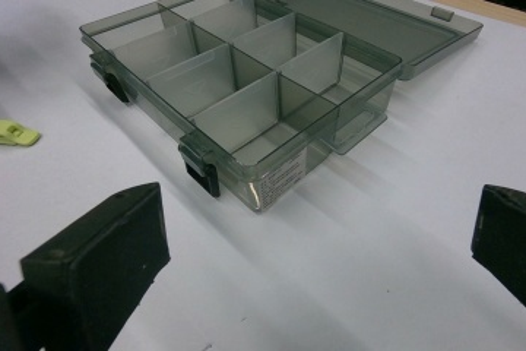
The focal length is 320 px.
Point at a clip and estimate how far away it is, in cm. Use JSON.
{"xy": [8, 133], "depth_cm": 20.9}
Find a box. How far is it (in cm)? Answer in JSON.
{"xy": [253, 88], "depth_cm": 18.6}
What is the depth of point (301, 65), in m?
0.21
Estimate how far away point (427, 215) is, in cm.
17.6
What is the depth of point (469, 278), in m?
0.15
